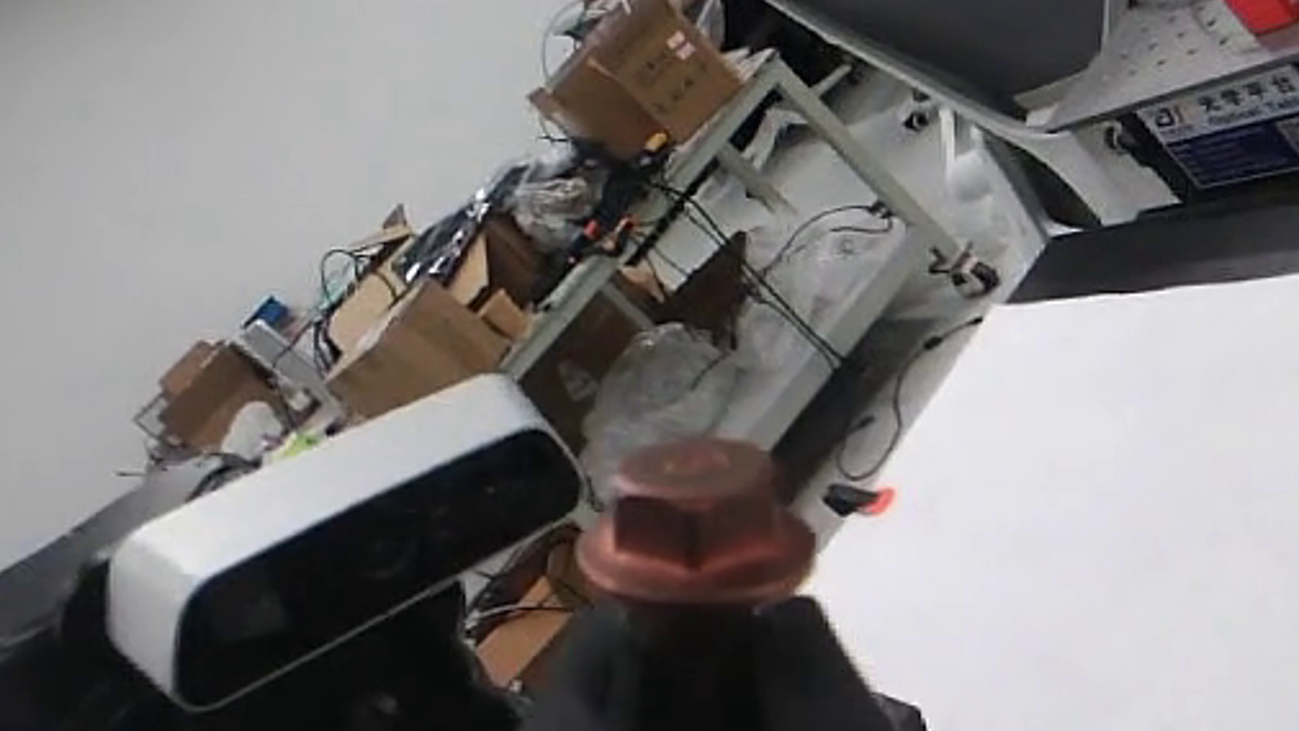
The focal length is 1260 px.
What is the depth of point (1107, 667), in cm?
52.0
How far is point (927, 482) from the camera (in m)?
0.725
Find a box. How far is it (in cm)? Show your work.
Location: (644, 73)
Edge pixels: (589, 138), (698, 29)
Size in the image = √((698 − 589)² + (138 − 29)²) = 154 px
Physical size ≈ 27.9 cm
Distance from the camera = focal length × physical size / size in the image = 1260 × 27.9 / 154 = 228.3 cm
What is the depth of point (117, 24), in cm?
331.3
